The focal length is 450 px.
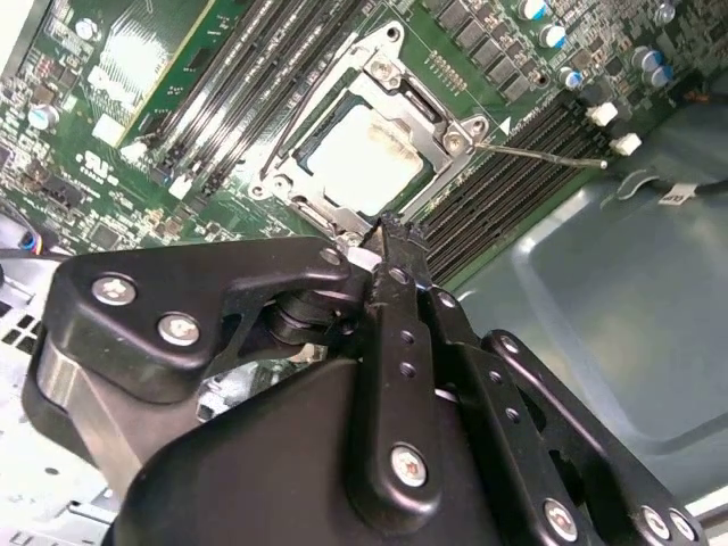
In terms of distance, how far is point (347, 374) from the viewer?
0.275 ft

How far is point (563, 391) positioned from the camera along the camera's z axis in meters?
0.11

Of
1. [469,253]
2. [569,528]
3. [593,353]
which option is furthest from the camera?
[469,253]

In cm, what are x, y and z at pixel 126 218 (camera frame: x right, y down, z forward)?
(-11.9, -2.6, 22.8)

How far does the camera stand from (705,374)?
14.0 cm

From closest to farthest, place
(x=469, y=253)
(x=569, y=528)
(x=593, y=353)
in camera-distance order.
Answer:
(x=569, y=528), (x=593, y=353), (x=469, y=253)

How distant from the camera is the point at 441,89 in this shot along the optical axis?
19.8 centimetres

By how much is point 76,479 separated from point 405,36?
250 mm

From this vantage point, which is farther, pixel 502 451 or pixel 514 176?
pixel 514 176

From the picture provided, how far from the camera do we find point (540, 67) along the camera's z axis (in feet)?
0.64

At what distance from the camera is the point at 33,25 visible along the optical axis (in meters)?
0.18

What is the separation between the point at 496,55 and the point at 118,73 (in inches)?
6.29

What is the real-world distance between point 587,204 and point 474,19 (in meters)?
0.11

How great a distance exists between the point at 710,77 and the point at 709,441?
16.1 centimetres

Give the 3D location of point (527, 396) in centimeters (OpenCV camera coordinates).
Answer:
(3.9, 3.0, 10.6)

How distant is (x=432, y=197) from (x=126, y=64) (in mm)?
148

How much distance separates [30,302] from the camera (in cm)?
26.9

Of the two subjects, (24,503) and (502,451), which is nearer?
(502,451)

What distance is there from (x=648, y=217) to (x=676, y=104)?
0.06 meters

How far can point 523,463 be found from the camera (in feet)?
0.24

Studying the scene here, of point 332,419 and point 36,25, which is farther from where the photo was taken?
point 36,25

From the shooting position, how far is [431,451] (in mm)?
67

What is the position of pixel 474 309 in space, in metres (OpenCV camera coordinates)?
(0.060, 0.021, 0.239)
